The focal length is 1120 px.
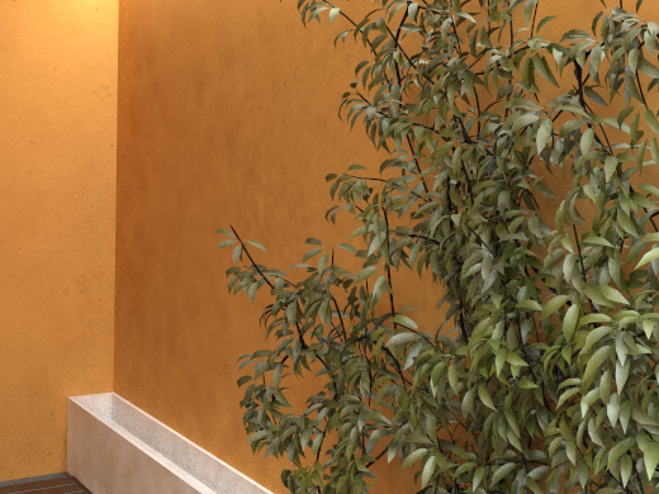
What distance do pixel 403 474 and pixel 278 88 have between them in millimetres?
1606

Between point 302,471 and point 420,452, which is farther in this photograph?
point 302,471

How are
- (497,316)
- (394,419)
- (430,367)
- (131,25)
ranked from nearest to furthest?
(497,316) < (430,367) < (394,419) < (131,25)

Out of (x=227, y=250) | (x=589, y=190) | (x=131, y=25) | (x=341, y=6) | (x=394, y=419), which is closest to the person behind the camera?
(x=589, y=190)

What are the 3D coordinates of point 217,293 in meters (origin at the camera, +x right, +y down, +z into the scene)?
(-0.49, 0.20, 5.04)

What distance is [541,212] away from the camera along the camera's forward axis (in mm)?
3091

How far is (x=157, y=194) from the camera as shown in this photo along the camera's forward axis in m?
5.63

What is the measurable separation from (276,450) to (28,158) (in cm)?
291

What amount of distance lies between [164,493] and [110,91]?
2.25 metres

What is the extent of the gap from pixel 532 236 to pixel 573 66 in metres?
0.62

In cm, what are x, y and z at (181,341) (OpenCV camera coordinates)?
(-69, 44, 541)

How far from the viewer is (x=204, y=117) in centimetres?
510

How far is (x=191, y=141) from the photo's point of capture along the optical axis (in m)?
5.24

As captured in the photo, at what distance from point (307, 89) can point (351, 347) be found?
1.36m

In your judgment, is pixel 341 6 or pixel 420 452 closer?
pixel 420 452

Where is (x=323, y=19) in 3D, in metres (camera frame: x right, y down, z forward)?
(-0.02, -0.84, 4.11)

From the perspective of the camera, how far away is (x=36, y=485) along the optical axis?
234 inches

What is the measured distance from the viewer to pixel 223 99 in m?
4.91

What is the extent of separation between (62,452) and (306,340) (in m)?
2.40

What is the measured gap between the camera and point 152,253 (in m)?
5.72

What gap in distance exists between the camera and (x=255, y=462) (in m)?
4.75

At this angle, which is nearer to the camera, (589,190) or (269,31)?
(589,190)

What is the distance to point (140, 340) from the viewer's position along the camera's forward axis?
5.91m
